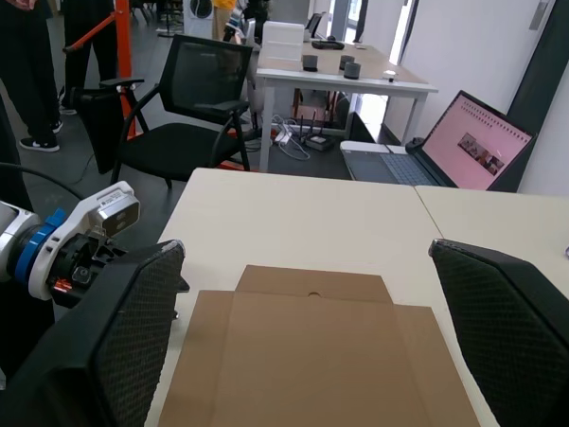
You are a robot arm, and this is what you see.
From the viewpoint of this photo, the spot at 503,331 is 0.073 meters away.
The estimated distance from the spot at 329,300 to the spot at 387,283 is 0.083 meters.
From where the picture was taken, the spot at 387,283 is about 0.451 meters away.
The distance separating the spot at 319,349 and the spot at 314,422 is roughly 0.072 meters.
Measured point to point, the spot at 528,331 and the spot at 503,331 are 0.008 meters apart.
